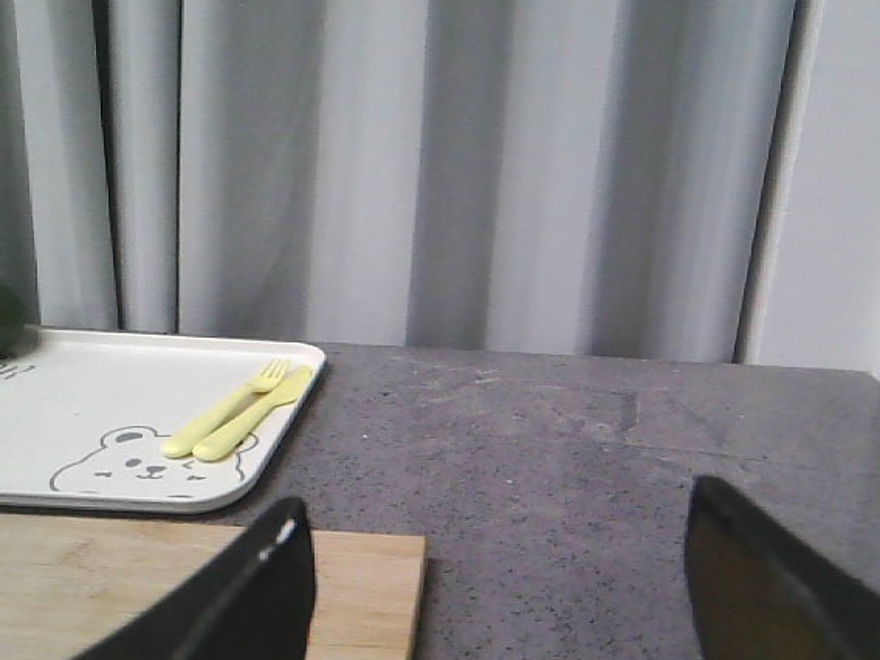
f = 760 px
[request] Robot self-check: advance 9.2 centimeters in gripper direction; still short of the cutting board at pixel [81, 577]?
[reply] Yes.
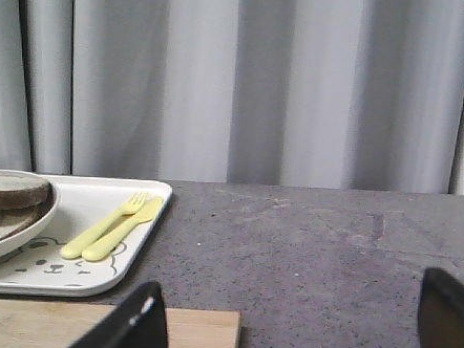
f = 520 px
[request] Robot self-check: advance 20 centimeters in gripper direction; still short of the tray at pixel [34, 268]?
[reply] Yes.
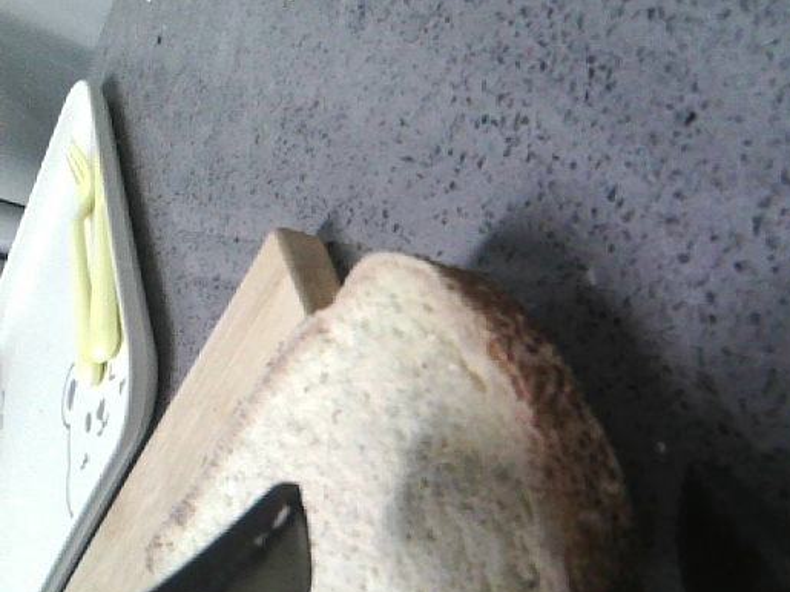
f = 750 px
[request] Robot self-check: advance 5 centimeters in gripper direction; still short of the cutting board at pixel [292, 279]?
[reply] Yes.
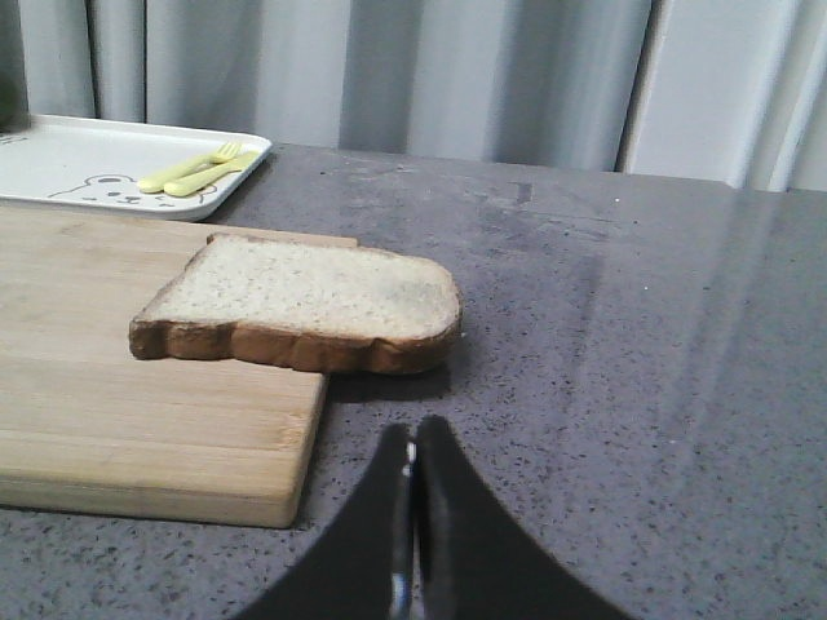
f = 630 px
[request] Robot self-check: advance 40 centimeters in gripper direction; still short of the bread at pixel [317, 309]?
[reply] No.
